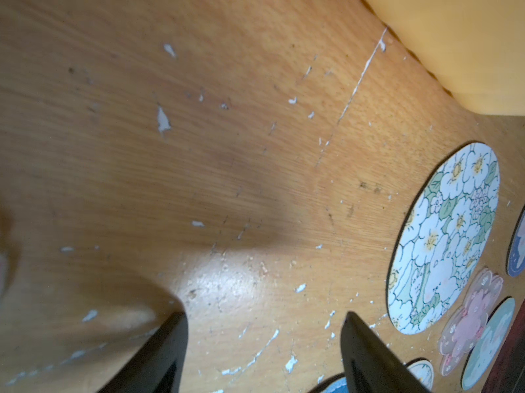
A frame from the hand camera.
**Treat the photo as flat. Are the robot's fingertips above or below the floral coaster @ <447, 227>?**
Below.

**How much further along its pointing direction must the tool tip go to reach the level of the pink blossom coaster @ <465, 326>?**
Roughly 134 millimetres.

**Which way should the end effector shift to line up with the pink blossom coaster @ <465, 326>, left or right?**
Right.

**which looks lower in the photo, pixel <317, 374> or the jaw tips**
Pixel <317, 374>.

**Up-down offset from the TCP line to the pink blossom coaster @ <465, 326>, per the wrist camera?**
Down by 204 millimetres.

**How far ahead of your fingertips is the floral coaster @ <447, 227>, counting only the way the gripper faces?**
Roughly 107 millimetres.

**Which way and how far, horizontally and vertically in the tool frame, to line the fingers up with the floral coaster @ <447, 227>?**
Right by 179 millimetres, down by 28 millimetres.

